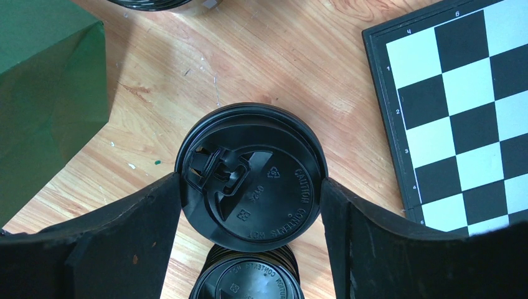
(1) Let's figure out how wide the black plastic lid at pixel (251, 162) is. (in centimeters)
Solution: Somewhere near 7.8 cm.
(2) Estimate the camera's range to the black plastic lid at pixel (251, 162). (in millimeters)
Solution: It's 136 mm away.
